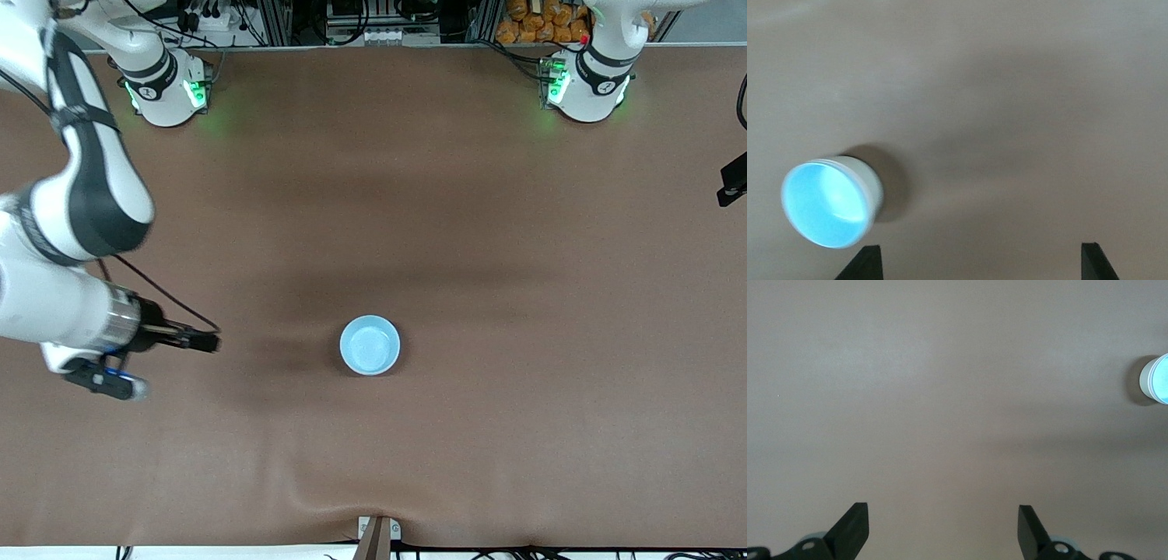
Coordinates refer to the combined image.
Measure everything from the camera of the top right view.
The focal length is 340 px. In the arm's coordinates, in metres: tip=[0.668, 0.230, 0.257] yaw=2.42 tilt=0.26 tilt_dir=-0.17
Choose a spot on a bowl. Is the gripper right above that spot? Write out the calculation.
Bowl: pixel (826, 205)
Spot straight below the gripper: (1040, 122)
Offset right in the image ≈ -0.297 m
Offset up in the image ≈ -0.126 m
Image right, in the arm's axes = (cos(yaw), sin(yaw)) = (cos(2.42), sin(2.42)) = (-0.751, 0.661)
Image up, in the arm's axes = (-sin(yaw), cos(yaw)) = (-0.661, -0.751)
Move = offset right * image right + offset up * image up = -0.297 * (-0.751, 0.661) + (-0.126) * (-0.661, -0.751) = (0.306, -0.102) m
Target = tip + move = (0.668, 0.230) + (0.306, -0.102) = (0.974, 0.128) m
Length of the move = sqrt(0.306^2 + (-0.102)^2) = 0.323 m
Lined up (within 0.02 m)? 0.323 >= 0.02, so no
